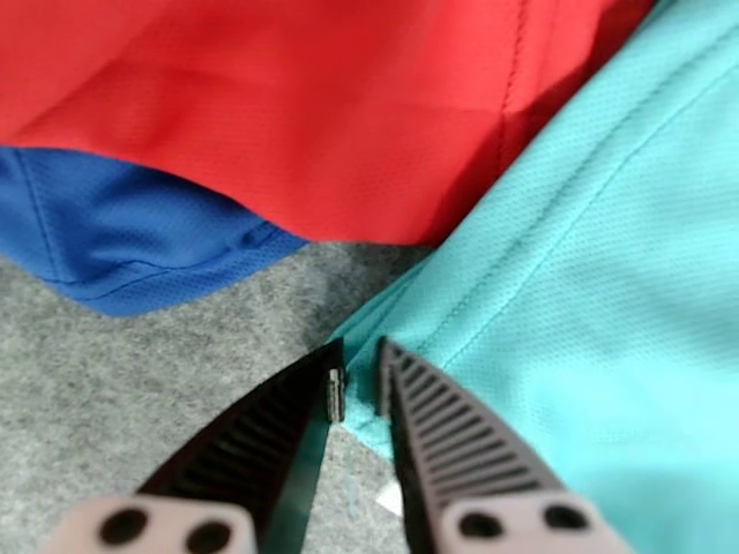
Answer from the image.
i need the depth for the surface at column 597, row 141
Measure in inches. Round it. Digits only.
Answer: 4
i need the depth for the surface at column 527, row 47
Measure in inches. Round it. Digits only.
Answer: 4
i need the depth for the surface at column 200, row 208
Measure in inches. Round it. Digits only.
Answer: 5
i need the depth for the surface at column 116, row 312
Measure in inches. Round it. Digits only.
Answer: 5
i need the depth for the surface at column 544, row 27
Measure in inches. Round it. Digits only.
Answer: 4
